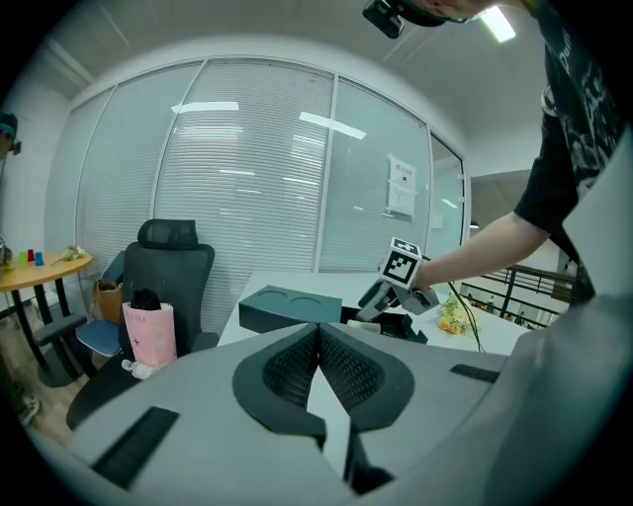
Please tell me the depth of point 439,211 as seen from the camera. 1419 millimeters
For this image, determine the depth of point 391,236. 1178 millimeters
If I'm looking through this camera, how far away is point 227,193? 789 millimeters
